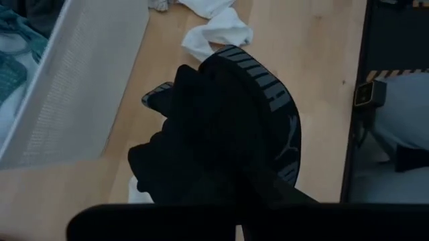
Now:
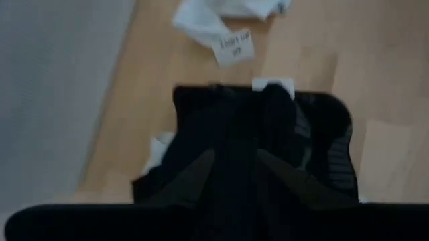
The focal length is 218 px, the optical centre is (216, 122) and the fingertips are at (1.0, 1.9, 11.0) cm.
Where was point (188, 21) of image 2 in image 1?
[190, 45]
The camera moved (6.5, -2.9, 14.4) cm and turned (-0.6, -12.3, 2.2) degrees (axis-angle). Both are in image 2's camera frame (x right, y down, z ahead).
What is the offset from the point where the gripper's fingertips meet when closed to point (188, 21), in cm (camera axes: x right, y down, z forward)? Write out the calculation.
In image 1: (190, 45)
Lens distortion: small
Corrected for the turn = (190, 45) rotated by (0.6, 12.3, -2.2) degrees = (234, 43)
Disparity in x = 234 - 188 = 46 px
Pixels from centre = 234 - 216 = 18 px
Depth = (focal length × move right - pixels from centre × move ahead) / disparity = (218 × 6.5 - 18 × 14.4) / 46 = (1417 - 259.2) / 46 = 1157.8 / 46 = 25.2 cm
Right of the camera = (x - centre x) × depth / focal length = (188 - 216) × 25.2 / 218 = -3.2 cm
Down from the camera = (y - centre y) × depth / focal length = (21 - 122) × 25.2 / 218 = -11.7 cm
From the fingertips = (right, down, depth) - fingertips = (-3.2, -11.7, 25.2) - (1.0, 1.9, 11.0) = (-4.2, -13.6, 14.2) cm
Between the fingers? no
